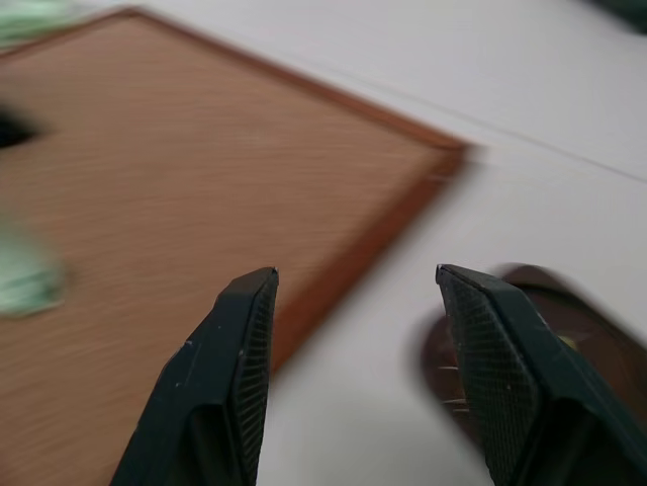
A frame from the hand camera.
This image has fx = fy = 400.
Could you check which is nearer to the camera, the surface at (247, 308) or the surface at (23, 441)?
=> The surface at (247, 308), by the look of it.
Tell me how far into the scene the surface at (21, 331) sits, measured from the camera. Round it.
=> Its depth is about 7in.
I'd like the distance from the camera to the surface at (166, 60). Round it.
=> About 13in.
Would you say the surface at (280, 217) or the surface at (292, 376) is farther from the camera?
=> The surface at (280, 217) is further.
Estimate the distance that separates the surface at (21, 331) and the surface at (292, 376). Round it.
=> I'd say 5in.
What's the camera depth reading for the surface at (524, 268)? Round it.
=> It's roughly 8in from the lens.
